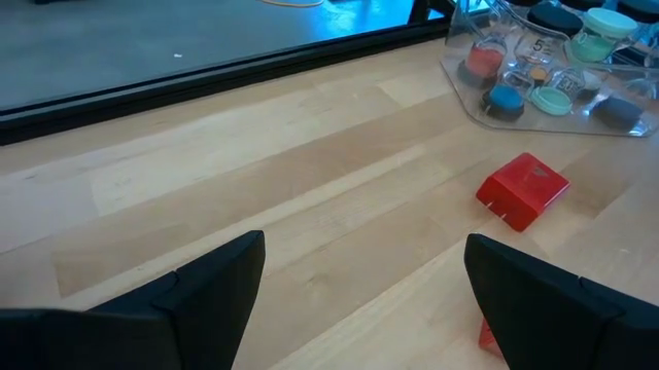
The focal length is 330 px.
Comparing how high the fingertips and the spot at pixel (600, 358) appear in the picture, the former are higher.
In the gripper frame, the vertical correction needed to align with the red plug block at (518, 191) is 0.034 m down.
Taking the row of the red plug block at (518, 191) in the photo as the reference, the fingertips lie below it.
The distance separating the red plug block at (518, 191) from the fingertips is 0.198 m.
